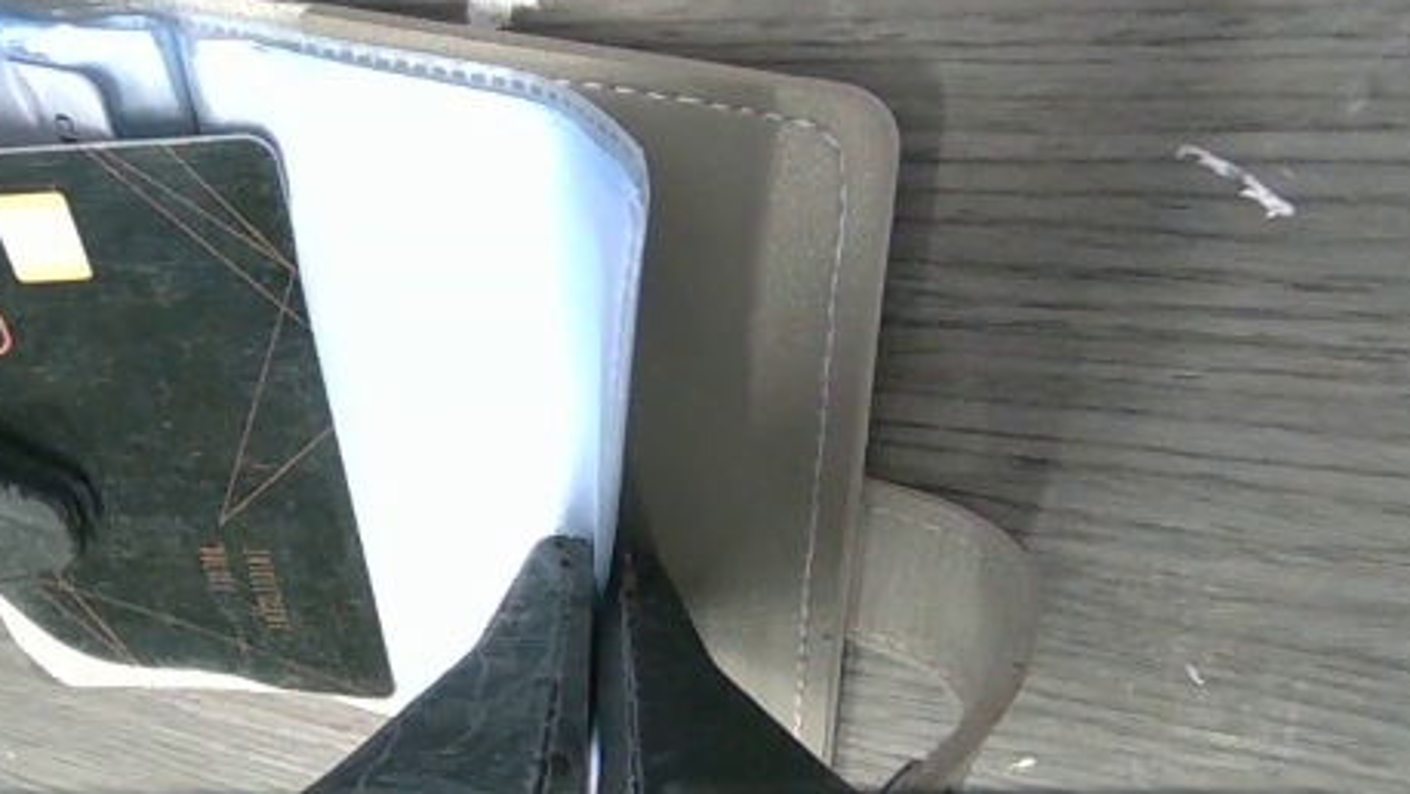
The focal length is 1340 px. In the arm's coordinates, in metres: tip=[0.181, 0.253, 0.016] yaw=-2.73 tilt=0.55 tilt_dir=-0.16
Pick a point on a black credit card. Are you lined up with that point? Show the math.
Black credit card: pixel (115, 386)
Going straight down, the gripper lands at: (624, 554)
Gap right in the picture: about -0.060 m
Gap up in the picture: about 0.015 m
Picture right, in the arm's axes = (cos(yaw), sin(yaw)) = (cos(-2.73), sin(-2.73)) = (-0.916, -0.400)
Picture up, in the arm's axes = (-sin(yaw), cos(yaw)) = (0.400, -0.916)
Move = gap right * picture right + gap up * picture up = -0.060 * (-0.916, -0.400) + 0.015 * (0.400, -0.916) = (0.061, 0.010) m
Goal = tip + move = (0.181, 0.253) + (0.061, 0.010) = (0.242, 0.263) m
Distance to move = sqrt(0.061^2 + 0.010^2) = 0.062 m
Lined up (within 0.02 m)? 0.062 >= 0.02, so no
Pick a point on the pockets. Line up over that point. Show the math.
Pockets: pixel (53, 78)
Going straight down, the gripper lands at: (624, 554)
Gap right in the picture: about -0.064 m
Gap up in the picture: about 0.050 m
Picture right, in the arm's axes = (cos(yaw), sin(yaw)) = (cos(-2.73), sin(-2.73)) = (-0.916, -0.400)
Picture up, in the arm's axes = (-sin(yaw), cos(yaw)) = (0.400, -0.916)
Move = gap right * picture right + gap up * picture up = -0.064 * (-0.916, -0.400) + 0.050 * (0.400, -0.916) = (0.079, -0.020) m
Goal = tip + move = (0.181, 0.253) + (0.079, -0.020) = (0.260, 0.233) m
Distance to move = sqrt(0.079^2 + (-0.020)^2) = 0.081 m
Lined up before the move (within 0.02 m)? 0.081 >= 0.02, so no
